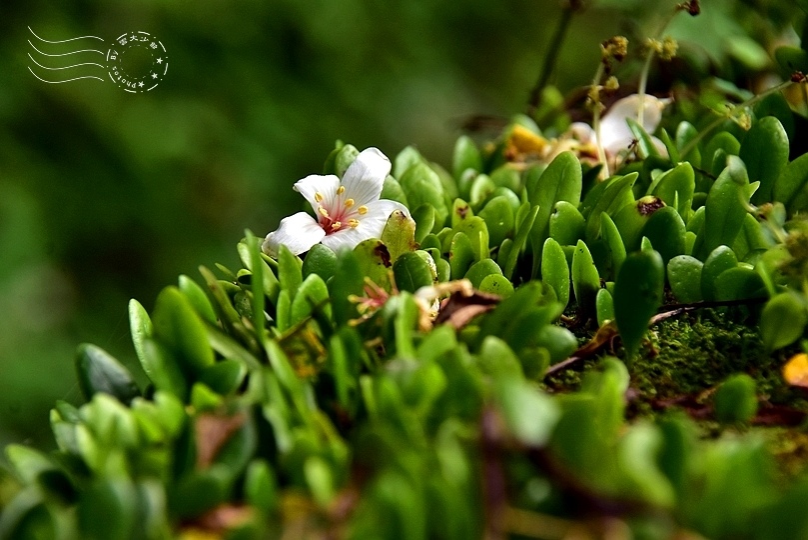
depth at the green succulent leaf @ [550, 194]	0.35 meters.
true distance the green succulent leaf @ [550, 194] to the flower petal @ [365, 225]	0.05 meters.
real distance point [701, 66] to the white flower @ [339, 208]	0.18 meters.
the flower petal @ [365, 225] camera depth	0.35 meters.
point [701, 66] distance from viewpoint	0.48 meters.
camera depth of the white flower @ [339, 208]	0.35 meters.
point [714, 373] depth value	0.31 meters.
